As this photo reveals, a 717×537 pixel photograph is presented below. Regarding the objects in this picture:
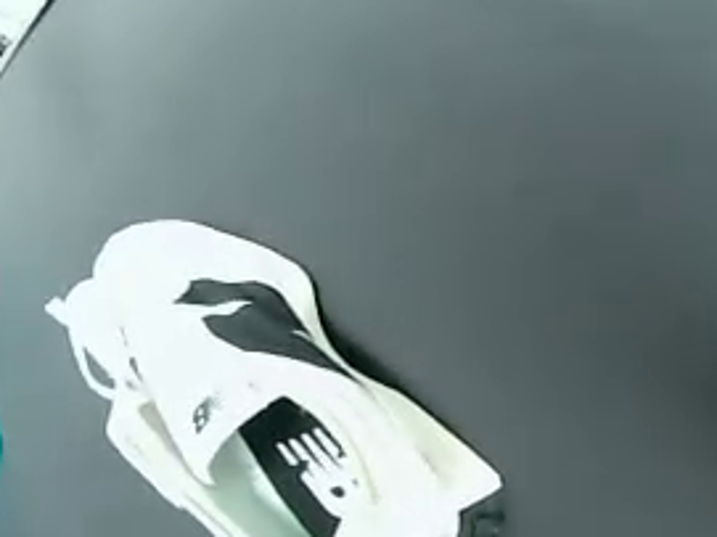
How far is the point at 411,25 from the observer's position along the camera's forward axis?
1.165 ft

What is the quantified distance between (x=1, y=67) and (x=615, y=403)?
3.266 ft

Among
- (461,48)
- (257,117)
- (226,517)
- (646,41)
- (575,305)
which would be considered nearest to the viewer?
(226,517)

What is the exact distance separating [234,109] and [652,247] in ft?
0.999

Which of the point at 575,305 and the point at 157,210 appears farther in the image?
the point at 157,210

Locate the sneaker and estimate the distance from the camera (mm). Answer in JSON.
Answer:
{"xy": [279, 464], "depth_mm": 246}

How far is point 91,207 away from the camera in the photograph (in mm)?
460

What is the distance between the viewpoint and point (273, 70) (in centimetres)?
40.0

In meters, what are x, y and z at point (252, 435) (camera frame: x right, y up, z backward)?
(-0.051, -0.077, -0.254)

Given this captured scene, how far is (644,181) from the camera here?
0.253 m

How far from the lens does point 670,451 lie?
0.208 meters

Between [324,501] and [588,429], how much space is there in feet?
0.406

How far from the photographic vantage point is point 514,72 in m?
0.307

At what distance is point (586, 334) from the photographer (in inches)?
9.56

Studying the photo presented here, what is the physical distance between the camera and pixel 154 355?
0.758 feet

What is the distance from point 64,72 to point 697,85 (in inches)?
26.13

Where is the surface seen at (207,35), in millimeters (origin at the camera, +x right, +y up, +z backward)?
(-138, 213, -463)

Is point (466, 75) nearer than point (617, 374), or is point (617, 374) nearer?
point (617, 374)
